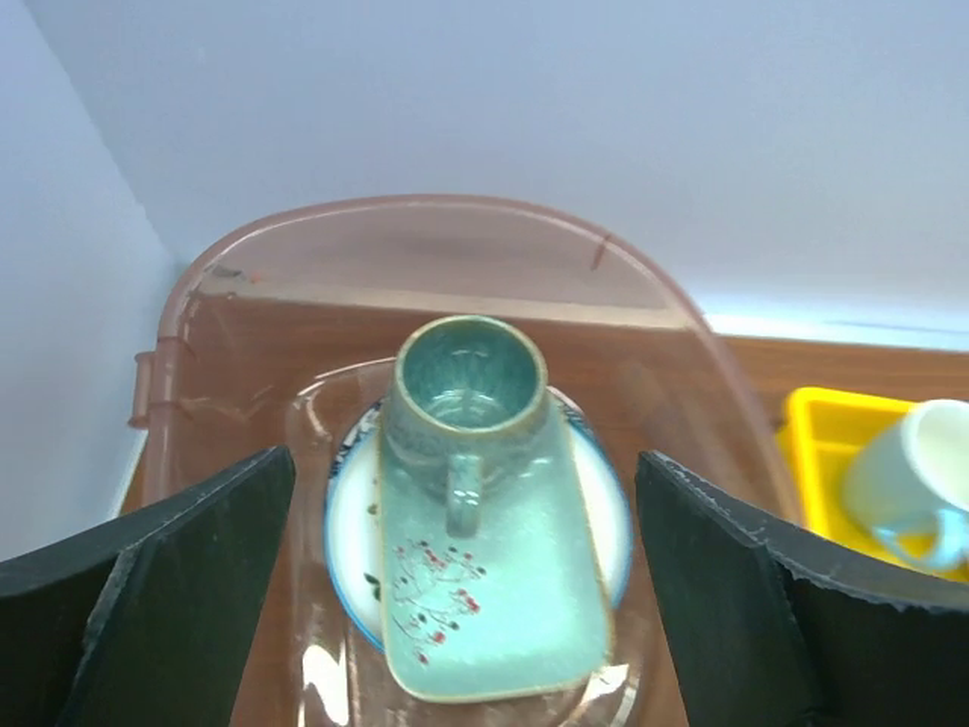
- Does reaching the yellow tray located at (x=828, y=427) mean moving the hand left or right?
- right
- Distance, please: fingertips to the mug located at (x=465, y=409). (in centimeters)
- 26.8cm
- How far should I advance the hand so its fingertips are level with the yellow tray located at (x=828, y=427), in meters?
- 0.203m
